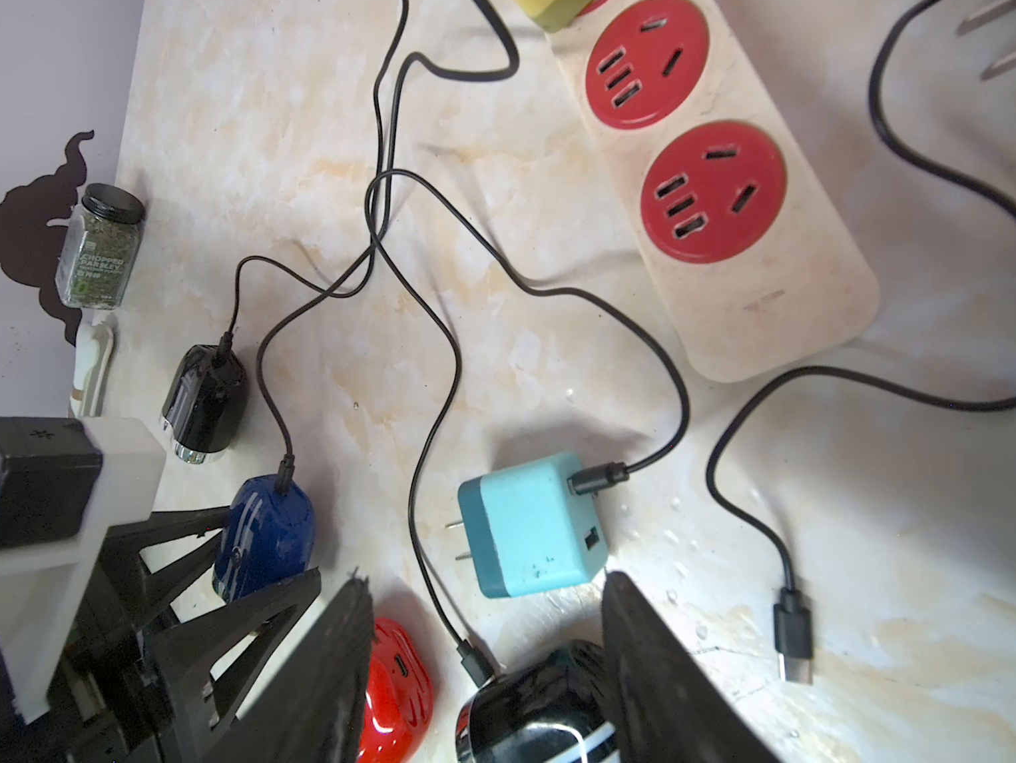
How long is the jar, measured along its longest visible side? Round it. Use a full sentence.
The longest measurement of the jar is around 11cm.
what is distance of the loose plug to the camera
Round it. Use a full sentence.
The z-distance from the camera to the loose plug is 13cm.
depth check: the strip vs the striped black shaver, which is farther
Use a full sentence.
For the strip versus the striped black shaver, the deeper object is the striped black shaver.
